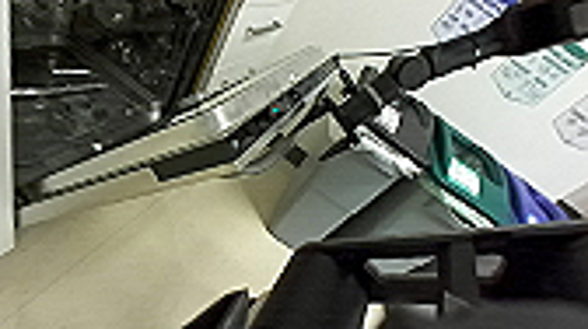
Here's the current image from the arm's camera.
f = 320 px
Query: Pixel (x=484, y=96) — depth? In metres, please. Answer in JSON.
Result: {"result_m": 1.282}
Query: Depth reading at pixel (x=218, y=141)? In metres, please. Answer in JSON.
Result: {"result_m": 0.430}
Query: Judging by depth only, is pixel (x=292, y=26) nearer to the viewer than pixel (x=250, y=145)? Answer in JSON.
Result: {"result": false}
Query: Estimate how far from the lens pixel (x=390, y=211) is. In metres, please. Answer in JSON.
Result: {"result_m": 1.044}
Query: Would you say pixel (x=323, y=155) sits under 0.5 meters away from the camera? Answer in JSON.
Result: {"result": false}
